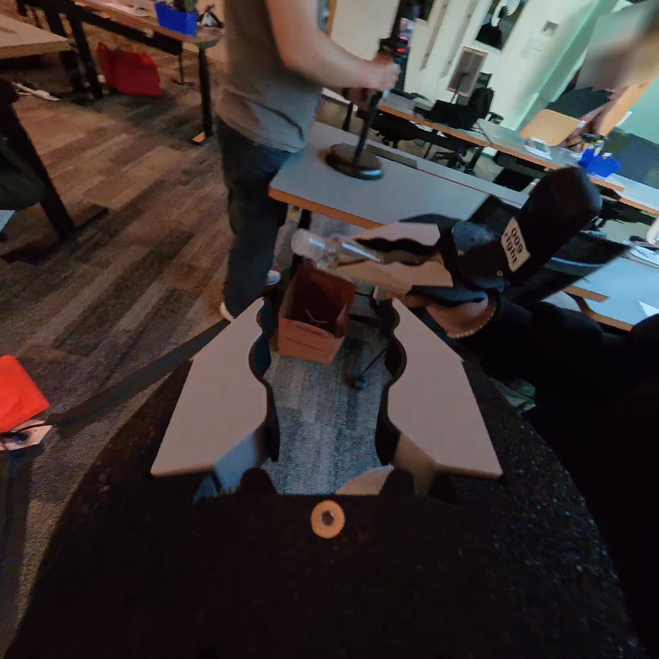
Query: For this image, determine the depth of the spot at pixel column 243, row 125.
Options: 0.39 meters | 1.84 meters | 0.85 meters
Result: 0.85 meters
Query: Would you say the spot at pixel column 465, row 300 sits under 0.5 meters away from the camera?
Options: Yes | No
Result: Yes
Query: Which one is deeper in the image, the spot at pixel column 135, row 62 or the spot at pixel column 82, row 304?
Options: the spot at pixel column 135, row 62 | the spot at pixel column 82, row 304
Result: the spot at pixel column 135, row 62
